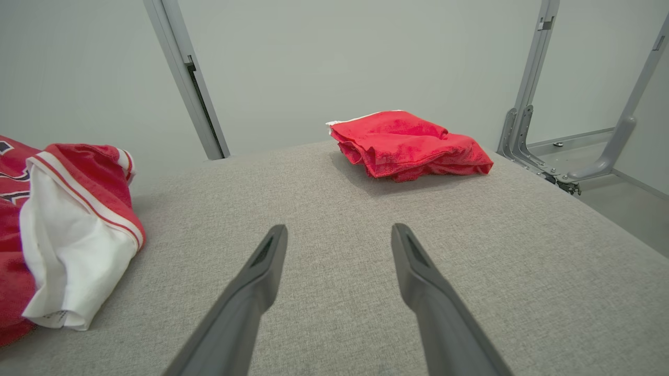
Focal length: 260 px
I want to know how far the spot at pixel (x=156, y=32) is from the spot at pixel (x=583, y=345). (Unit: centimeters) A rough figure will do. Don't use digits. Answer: Eighty-six centimetres
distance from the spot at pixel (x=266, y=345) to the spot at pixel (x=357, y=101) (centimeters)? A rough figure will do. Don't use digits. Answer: Seventy-two centimetres
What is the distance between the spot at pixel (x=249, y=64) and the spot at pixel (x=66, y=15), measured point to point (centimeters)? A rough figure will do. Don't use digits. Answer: Thirty-nine centimetres
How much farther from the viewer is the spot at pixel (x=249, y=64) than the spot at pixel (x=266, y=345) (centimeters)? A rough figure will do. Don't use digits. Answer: Forty-eight centimetres
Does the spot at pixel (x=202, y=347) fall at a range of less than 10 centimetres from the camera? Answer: Yes
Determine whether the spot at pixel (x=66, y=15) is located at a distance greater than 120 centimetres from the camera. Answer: No
